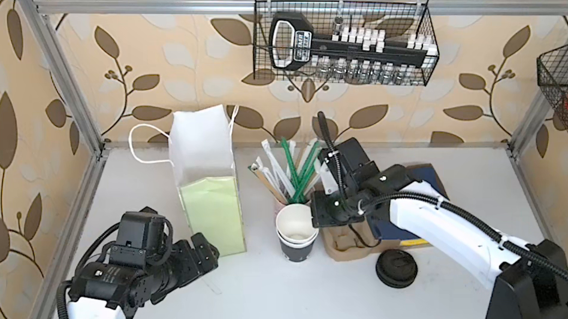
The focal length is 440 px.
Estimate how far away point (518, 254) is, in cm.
51.1
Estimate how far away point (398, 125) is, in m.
1.213
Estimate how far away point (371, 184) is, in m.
0.648
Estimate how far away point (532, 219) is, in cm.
107.4
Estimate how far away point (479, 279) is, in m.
0.540
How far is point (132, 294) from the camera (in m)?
0.546
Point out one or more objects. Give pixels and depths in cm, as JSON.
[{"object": "black plastic cup lid", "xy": [395, 268], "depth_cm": 96.3}, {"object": "black tool in basket", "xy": [293, 46], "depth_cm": 86.1}]
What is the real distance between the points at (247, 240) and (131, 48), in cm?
52.8
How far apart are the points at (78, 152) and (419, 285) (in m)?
0.930
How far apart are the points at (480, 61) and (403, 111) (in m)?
0.216
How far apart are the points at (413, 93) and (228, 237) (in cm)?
59.6
